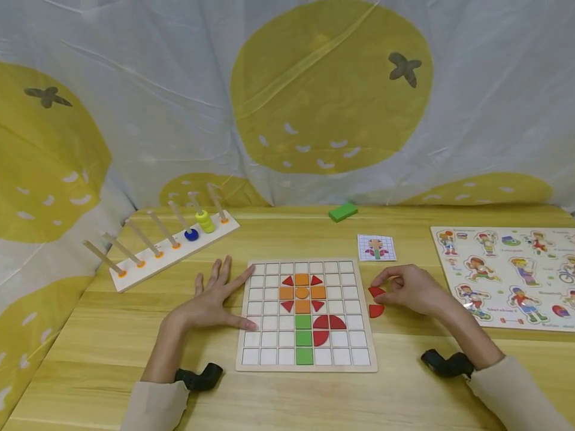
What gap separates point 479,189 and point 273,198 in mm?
429

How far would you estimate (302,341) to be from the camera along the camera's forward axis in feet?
1.536

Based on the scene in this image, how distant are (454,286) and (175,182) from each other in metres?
0.614

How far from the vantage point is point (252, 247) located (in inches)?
24.21

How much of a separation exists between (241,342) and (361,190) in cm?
41.5

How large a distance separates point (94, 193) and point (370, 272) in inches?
24.15

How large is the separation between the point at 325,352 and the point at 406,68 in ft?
1.642

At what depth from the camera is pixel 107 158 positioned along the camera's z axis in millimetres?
613

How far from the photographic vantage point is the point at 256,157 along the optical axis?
554 mm

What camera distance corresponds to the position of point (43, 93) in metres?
0.473

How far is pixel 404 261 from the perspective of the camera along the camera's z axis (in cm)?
56.7

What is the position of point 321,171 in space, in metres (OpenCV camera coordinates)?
(0.073, -0.105, 0.605)

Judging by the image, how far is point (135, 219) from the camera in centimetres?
66.5

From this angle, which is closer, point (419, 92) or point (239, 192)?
point (419, 92)

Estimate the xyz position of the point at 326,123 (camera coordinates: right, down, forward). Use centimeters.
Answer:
(7.0, -18.2, 50.5)

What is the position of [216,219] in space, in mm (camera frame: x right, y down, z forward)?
(-167, 11, 663)

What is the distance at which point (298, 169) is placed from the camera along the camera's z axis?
0.598 meters

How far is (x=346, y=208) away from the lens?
64.3 centimetres

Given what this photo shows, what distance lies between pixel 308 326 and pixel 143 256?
38.1 cm

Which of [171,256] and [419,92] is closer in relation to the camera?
[419,92]
